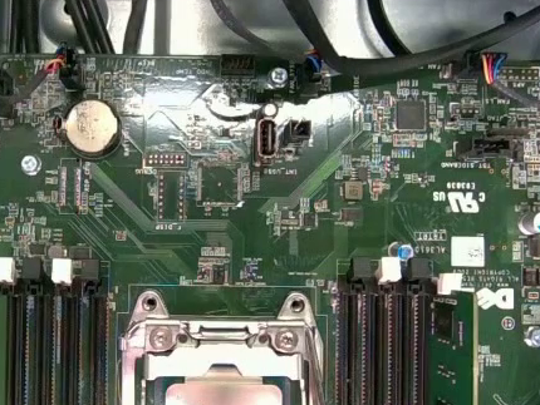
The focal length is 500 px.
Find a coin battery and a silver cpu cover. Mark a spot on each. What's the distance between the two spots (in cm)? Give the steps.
Coin battery: at (93, 127), depth ≈ 18.5 cm
Silver cpu cover: at (216, 340), depth ≈ 18.3 cm
Offset across the image ≈ 9.1 cm
Depth offset = 18.5 - 18.3 = 0.2 cm
Distance = √(offset across the image² + depth offset²) = √(9.1² + 0.2²) = 9.1 cm
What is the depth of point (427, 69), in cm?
19.3
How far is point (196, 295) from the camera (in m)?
0.189
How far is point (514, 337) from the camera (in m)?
0.190
